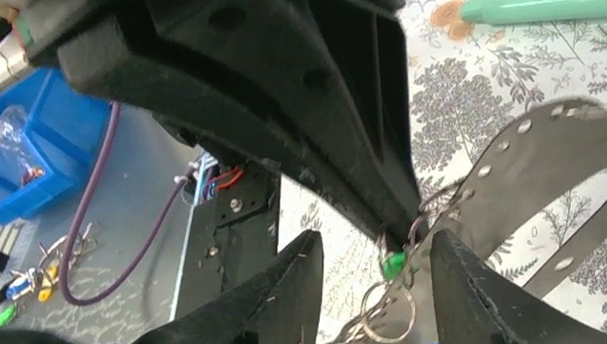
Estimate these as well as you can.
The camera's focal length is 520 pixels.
Question: Relative to the camera, is the spot at column 28, row 251 nearer than the spot at column 443, row 64?
Answer: No

Question: I want the one farther from the camera, the spot at column 486, row 295 or the spot at column 413, row 46. Answer in a sentence.
Answer: Measured from the camera, the farther of the spot at column 486, row 295 and the spot at column 413, row 46 is the spot at column 413, row 46.

Question: How far is the spot at column 361, row 168 from me, looking through this camera? Answer in a sentence.
Answer: In camera coordinates, the spot at column 361, row 168 has a depth of 15.7 cm.

Question: The spot at column 567, row 204 or the spot at column 196, row 95, farther from camera? Answer in a sentence.
Answer: Measured from the camera, the farther of the spot at column 567, row 204 and the spot at column 196, row 95 is the spot at column 567, row 204.

